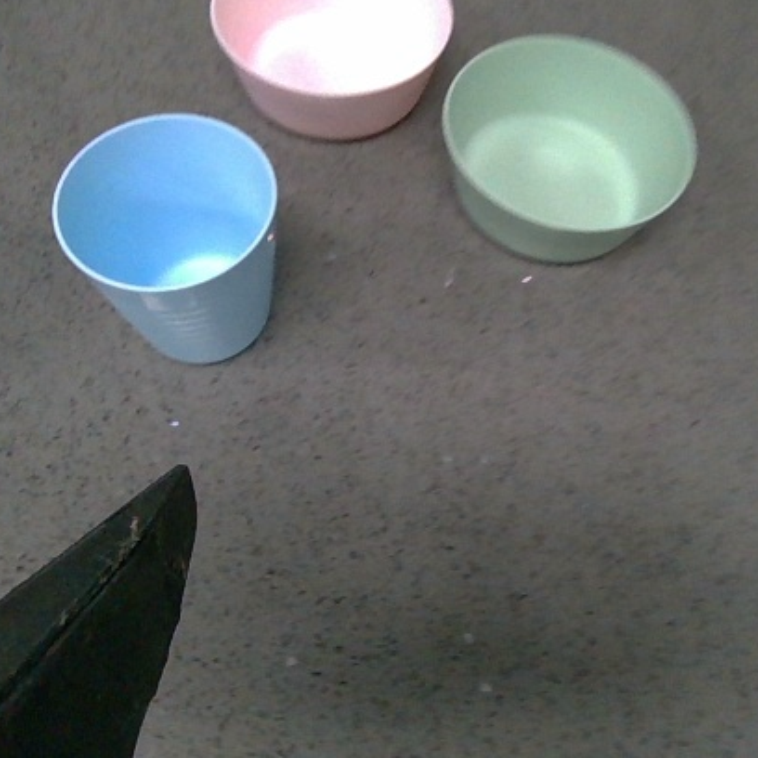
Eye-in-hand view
From where the picture was taken, the green bowl is about 39.8cm away.
From where the picture was taken, the blue cup near (168, 201) is about 30.3cm away.
Width-wise, the blue cup near (168, 201) comes in at 9.2cm.
